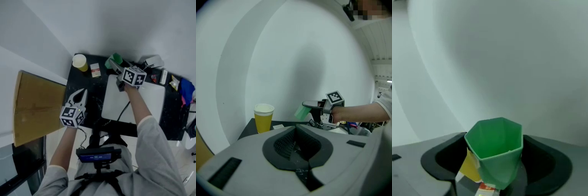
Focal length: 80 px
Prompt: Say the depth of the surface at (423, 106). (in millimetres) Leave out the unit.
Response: 353

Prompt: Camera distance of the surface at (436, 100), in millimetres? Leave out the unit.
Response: 397

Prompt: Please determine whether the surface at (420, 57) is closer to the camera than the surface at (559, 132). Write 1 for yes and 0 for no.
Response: 0

